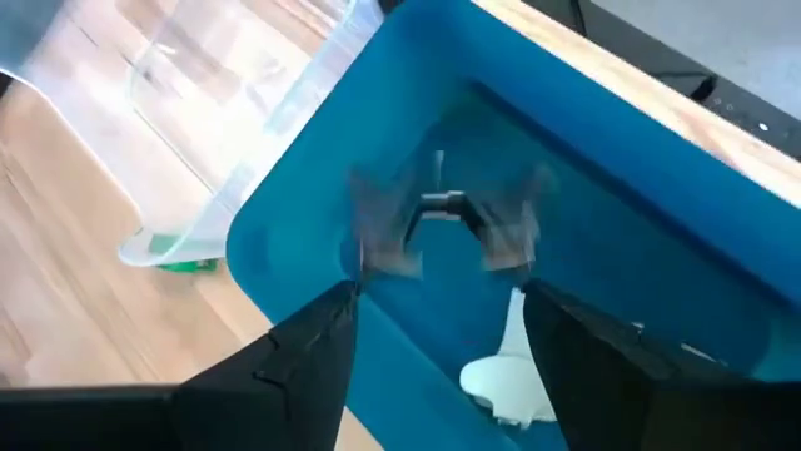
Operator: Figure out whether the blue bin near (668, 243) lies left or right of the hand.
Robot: right
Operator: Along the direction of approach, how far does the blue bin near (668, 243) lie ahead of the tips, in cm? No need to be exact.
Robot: around 5 cm
